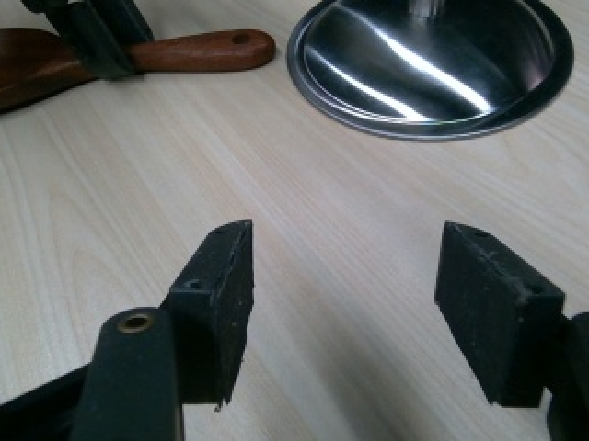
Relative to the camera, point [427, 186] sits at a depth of 16.4 cm.
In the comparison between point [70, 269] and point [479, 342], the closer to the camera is point [479, 342].
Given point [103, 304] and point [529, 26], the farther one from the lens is point [529, 26].
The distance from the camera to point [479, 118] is 17.8 cm.
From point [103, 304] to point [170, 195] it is 5.3 cm.
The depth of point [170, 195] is 17.8 cm.
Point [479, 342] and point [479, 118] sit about 13.2 cm from each other.
